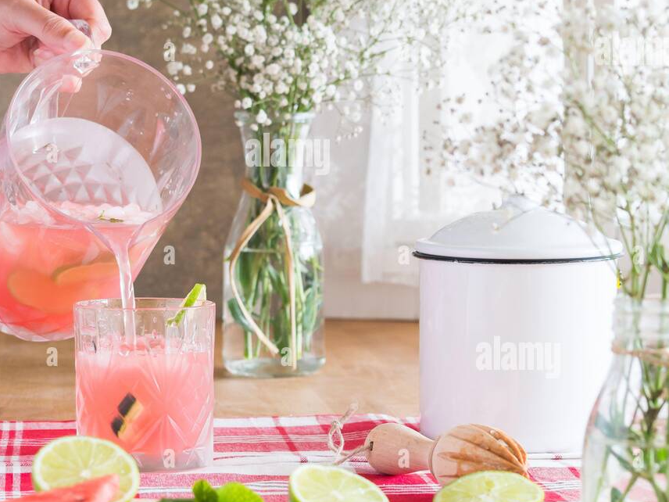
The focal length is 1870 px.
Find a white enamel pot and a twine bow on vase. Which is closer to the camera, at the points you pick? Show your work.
White enamel pot: pixel (515, 324), depth ≈ 112.3 cm
Twine bow on vase: pixel (273, 206), depth ≈ 148.5 cm
Comparison: 112.3 < 148.5
Answer: white enamel pot
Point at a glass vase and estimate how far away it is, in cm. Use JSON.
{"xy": [274, 257], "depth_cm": 148.6}
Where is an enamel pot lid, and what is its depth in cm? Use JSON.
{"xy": [516, 237], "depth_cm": 113.5}
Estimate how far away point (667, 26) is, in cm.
91.8
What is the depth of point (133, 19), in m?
1.866
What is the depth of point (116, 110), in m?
1.246
